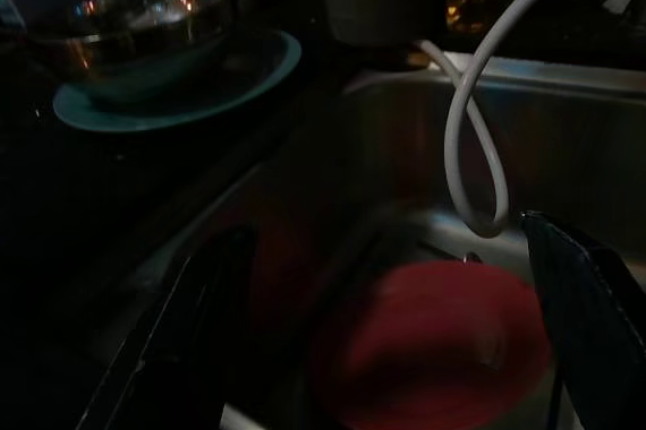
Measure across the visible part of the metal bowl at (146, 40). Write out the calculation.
Real size ≈ 13.9 cm
Endpoints: (49, 66), (236, 18)
Size in the image = √((236 − 49)² + (66 − 18)²) = 193 px
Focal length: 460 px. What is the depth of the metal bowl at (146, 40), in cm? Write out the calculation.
Distance from the camera = focal length × real size ÷ size in the image = 460 × 13.9 ÷ 193 = 33.1 cm
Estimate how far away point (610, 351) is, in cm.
7.3
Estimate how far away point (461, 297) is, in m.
0.40
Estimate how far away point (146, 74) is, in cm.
33.4
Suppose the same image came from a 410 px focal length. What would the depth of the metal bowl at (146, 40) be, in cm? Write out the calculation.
Distance from the camera = focal length × real size ÷ size in the image = 410 × 13.9 ÷ 193 = 29.5 cm
